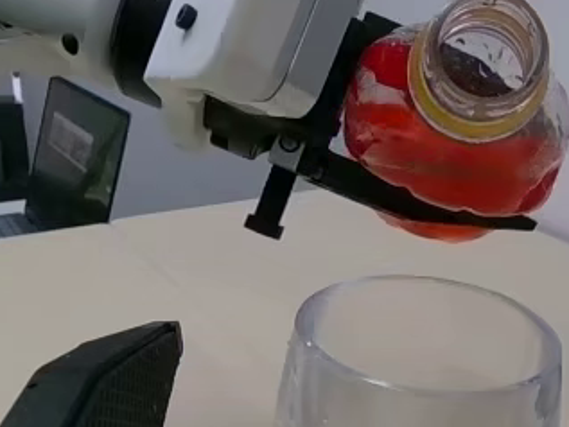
What's the depth to the spot at (261, 207)?
(A) 230 millimeters
(B) 78 millimeters
(C) 112 millimeters
(D) 161 millimeters
-> A
What's the depth to the spot at (97, 158)?
(A) 1621 millimeters
(B) 618 millimeters
(C) 1000 millimeters
-> C
how far is the spot at (97, 158) from the spot at (56, 4) in real life
(A) 805 millimeters
(B) 1290 millimeters
-> A
Please give distance of the spot at (194, 79) from the spot at (121, 345).
(A) 263 millimeters
(B) 428 millimeters
(C) 99 millimeters
(D) 161 millimeters
-> C
Is it the spot at (194, 79) or the spot at (56, 4) that's farther from the camera?
(A) the spot at (56, 4)
(B) the spot at (194, 79)
-> A
Do you think the spot at (282, 139) or the spot at (121, 345) is closer to the camera?
(A) the spot at (121, 345)
(B) the spot at (282, 139)
-> A
Estimate how far from the lens the spot at (219, 52) is.
(A) 166 millimeters
(B) 107 millimeters
-> A
Could you tell me how far apart the spot at (219, 52) and the spot at (261, 207) really are?
(A) 716 millimeters
(B) 157 millimeters
(C) 335 millimeters
(D) 73 millimeters
-> D
